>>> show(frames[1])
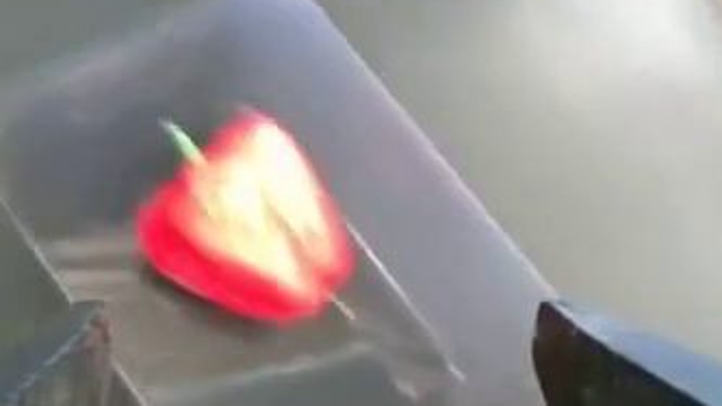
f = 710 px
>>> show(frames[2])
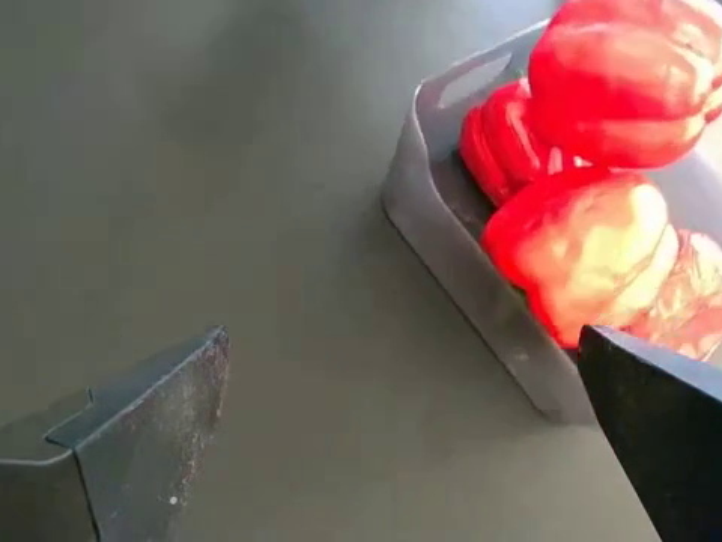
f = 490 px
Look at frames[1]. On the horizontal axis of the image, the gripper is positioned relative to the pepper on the right.
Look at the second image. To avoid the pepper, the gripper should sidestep left.
